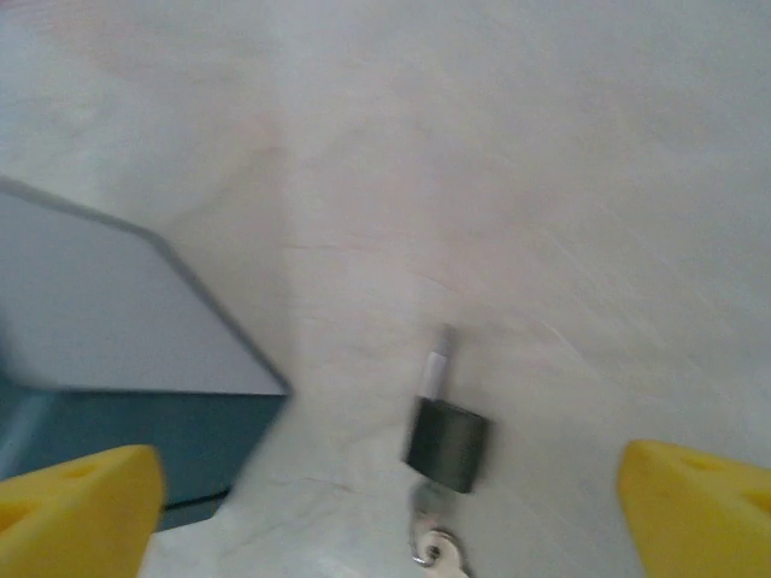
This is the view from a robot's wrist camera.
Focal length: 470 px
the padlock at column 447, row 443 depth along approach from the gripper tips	70 millimetres.
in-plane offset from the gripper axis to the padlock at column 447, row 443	Right 24 millimetres, down 61 millimetres.
